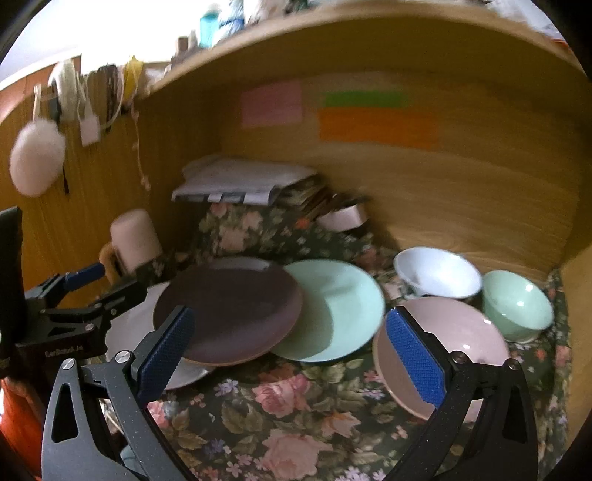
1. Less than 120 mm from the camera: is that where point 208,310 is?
no
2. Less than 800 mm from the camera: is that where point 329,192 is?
yes
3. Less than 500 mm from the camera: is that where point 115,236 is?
yes
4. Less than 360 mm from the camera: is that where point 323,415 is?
yes
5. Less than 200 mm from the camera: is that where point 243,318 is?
no
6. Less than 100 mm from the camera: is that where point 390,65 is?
no
